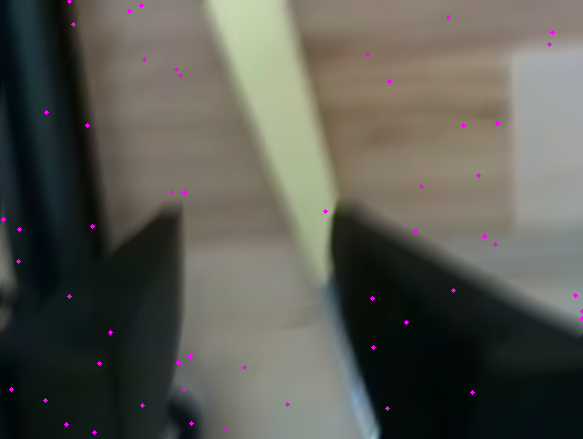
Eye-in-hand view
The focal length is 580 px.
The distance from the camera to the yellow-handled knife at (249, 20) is 14.0 centimetres.
